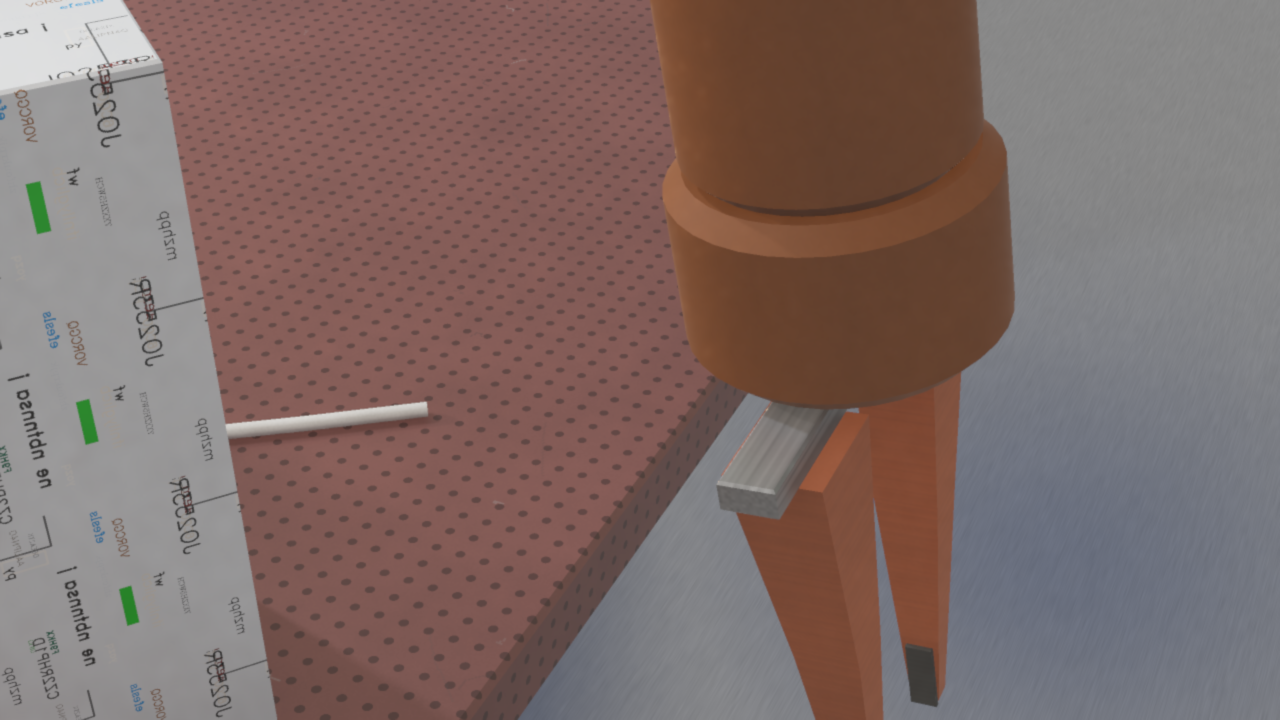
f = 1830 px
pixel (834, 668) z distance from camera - 33.2 cm
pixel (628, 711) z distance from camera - 156.7 cm
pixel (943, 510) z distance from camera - 36.3 cm
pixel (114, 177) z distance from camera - 40.4 cm
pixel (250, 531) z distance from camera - 57.9 cm
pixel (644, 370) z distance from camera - 65.0 cm
